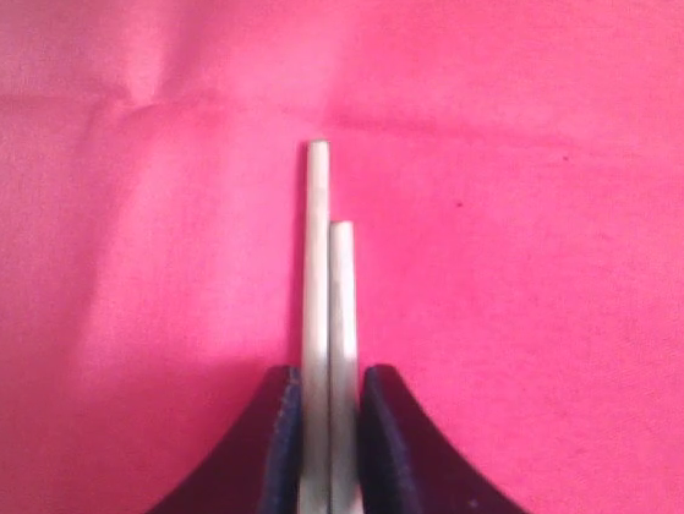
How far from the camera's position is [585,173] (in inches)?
4.87

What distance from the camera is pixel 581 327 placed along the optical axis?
119mm

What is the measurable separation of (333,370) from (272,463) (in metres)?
0.04

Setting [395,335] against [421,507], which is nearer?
[421,507]

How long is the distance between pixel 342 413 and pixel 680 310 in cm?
6.9

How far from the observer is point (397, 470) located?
0.258 ft

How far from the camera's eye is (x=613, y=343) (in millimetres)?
118

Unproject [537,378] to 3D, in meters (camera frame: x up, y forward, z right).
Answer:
(-0.023, 0.119, 0.038)

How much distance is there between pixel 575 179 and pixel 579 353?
3.5cm

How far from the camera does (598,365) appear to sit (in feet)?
0.39

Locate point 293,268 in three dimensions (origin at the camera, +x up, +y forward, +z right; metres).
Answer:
(-0.002, 0.129, -0.010)

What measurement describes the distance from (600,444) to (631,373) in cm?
1.5

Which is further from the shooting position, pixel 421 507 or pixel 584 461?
pixel 584 461

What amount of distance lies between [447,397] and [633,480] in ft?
0.12

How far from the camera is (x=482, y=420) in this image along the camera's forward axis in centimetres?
11.8

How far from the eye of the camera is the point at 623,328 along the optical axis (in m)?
0.12

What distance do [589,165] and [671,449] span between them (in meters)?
0.06

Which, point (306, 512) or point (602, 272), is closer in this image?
point (306, 512)

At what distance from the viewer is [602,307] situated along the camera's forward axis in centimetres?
11.9

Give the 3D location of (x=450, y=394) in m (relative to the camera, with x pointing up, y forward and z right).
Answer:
(-0.027, 0.120, 0.021)

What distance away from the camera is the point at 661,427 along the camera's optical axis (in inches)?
4.52
